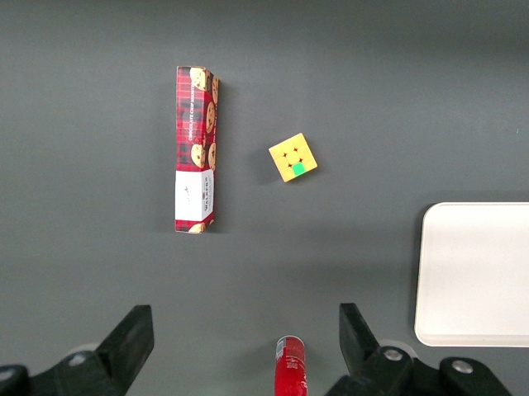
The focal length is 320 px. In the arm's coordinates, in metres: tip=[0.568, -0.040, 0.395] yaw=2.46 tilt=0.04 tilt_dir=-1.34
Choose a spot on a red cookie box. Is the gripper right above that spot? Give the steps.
Red cookie box: at (197, 84)
Where the gripper would land: (265, 200)
Offset right in the image ≈ -0.088 m
Offset up in the image ≈ 0.172 m
Image right, in the arm's axes = (cos(yaw), sin(yaw)) = (cos(2.46), sin(2.46)) = (-0.777, 0.630)
Image up, in the arm's axes = (-sin(yaw), cos(yaw)) = (-0.630, -0.777)
Move = offset right × image right + offset up × image up = -0.088 × (-0.777, 0.630) + 0.172 × (-0.630, -0.777) = (-0.040, -0.189) m
New position = tip + move = (0.568, -0.040) + (-0.040, -0.189) = (0.528, -0.229) m
Distance to move = √((-0.040)² + (-0.189)²) = 0.193 m
Lined up (within 0.02 m)? 0.193 ≥ 0.02, so no
